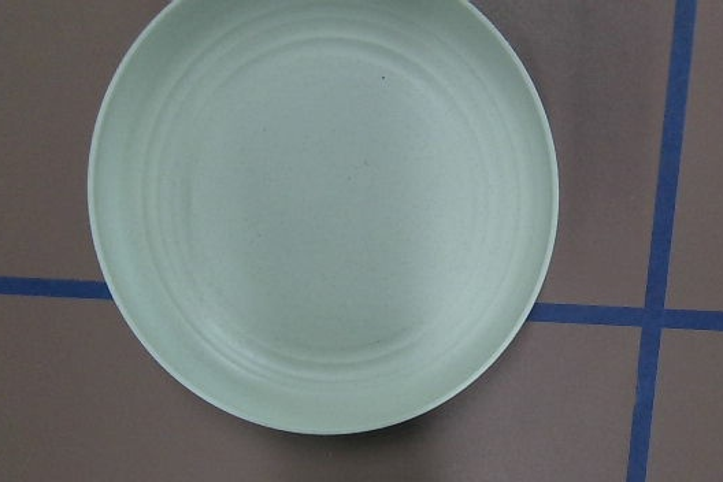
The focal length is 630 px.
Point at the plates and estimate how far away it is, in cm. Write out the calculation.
Position in the image: (321, 204)
Endpoints: (89, 217), (556, 217)
Size in pixels = 556 − 89 = 467 px
Actual size ≈ 23.0 cm
Distance = focal length × actual size / size in pixels = 630 × 23.0 / 467 = 31.0 cm
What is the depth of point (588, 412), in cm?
34.0
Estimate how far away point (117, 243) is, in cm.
32.1
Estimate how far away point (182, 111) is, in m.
0.321
